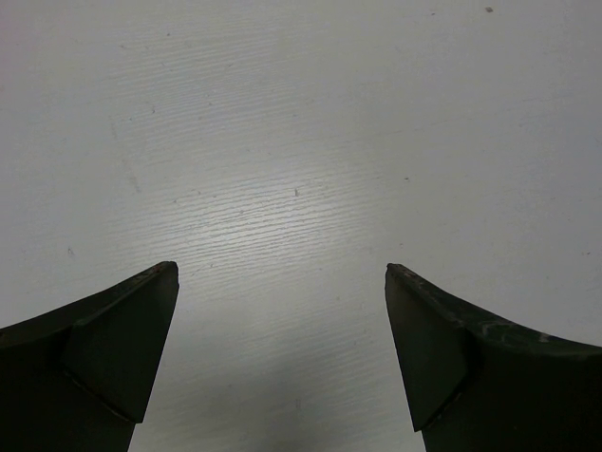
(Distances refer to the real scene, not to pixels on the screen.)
(1) I want to know how far the spot at <458, 276> is from the spot at <146, 423>.
Solution: Approx. 24.7 centimetres
(2) I want to know how far the spot at <156, 243> is from the bare white table at <300, 169>.
Solution: Approx. 12.0 centimetres
(3) I want to know how far the spot at <147, 147> is from the spot at <233, 48>.
Solution: Approx. 10.6 centimetres
(4) I want to know how far the spot at <244, 438> is from the spot at <457, 245>.
Solution: Approx. 21.1 centimetres
(5) depth from camera for the bare white table at <300, 169>
Solution: Approx. 28.8 centimetres
